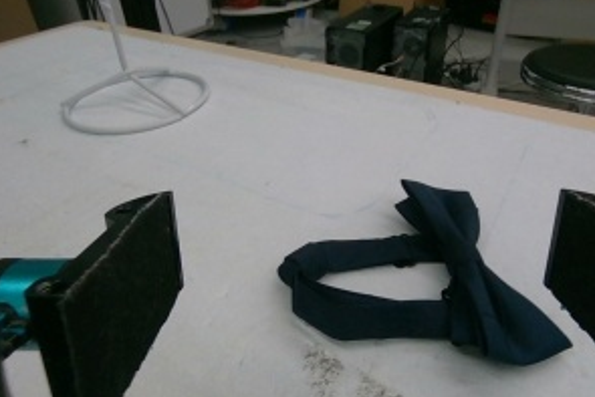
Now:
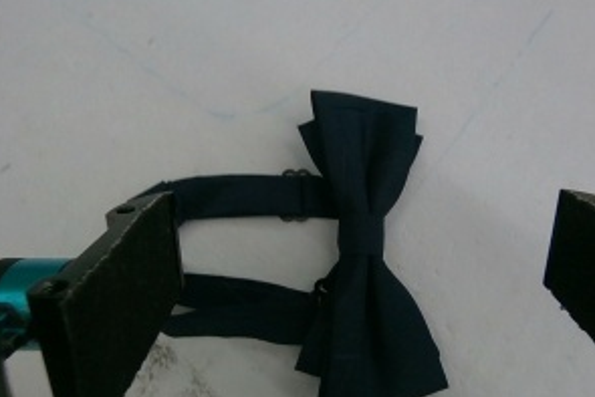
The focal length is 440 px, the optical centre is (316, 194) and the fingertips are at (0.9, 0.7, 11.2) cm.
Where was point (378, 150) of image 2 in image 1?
[456, 209]
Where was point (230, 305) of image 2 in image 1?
[380, 315]
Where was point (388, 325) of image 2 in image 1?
[509, 304]
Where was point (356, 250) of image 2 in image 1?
[467, 257]
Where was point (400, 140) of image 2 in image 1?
[467, 205]
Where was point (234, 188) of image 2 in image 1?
[353, 248]
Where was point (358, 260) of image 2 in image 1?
[470, 263]
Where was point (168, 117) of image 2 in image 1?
[292, 221]
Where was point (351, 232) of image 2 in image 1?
[458, 249]
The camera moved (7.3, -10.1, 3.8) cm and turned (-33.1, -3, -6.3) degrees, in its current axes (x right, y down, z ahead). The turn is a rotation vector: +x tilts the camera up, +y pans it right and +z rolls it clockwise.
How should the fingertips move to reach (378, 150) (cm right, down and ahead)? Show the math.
Same point in image 1: (456, 209)
Lens distortion: small
With the camera's turn undone = (456, 209) rotated by (33.1, 3, 6.3) degrees = (520, -53)
Disparity in y = -53 − 150 = -203 px
Pixels from centre = -53 − 194 = -247 px
Depth = (focal length × move down − pixels from centre × move ahead) ÷ disparity = (440 × (-10.1) − (-247) × 3.8) ÷ (-203) = (-4444 − (-938.6)) ÷ (-203) = -3505.4 ÷ (-203) = 17.3 cm
Right of the camera = (x − centre x) × depth ÷ focal length = (378 − 316) × 17.3 ÷ 440 = 2.4 cm
Down from the camera = (y − centre y) × depth ÷ focal length = (150 − 194) × 17.3 ÷ 440 = -1.7 cm
From the fingertips = (right, down, depth) − fingertips = (2.4, -1.7, 17.3) − (0.9, 0.7, 11.2) = (1.5, -2.4, 6.1) cm
Between the fingers? no
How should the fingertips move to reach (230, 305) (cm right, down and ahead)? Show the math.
Same point in image 1: (380, 315)
Lens distortion: small
With the camera's turn undone = (380, 315) rotated by (33.1, 3, 6.3) degrees = (405, 62)
Disparity in y = 62 − 305 = -243 px
Pixels from centre = 62 − 194 = -132 px
Depth = (focal length × move down − pixels from centre × move ahead) ÷ disparity = (440 × (-10.1) − (-132) × 3.8) ÷ (-243) = (-4444 − (-501.6)) ÷ (-243) = -3942.4 ÷ (-243) = 16.2 cm
Right of the camera = (x − centre x) × depth ÷ focal length = (230 − 316) × 16.2 ÷ 440 = -3.2 cm
Down from the camera = (y − centre y) × depth ÷ focal length = (305 − 194) × 16.2 ÷ 440 = 4.1 cm
From the fingertips = (right, down, depth) − fingertips = (-3.2, 4.1, 16.2) − (0.9, 0.7, 11.2) = (-4.1, 3.4, 5.0) cm
Between the fingers? no
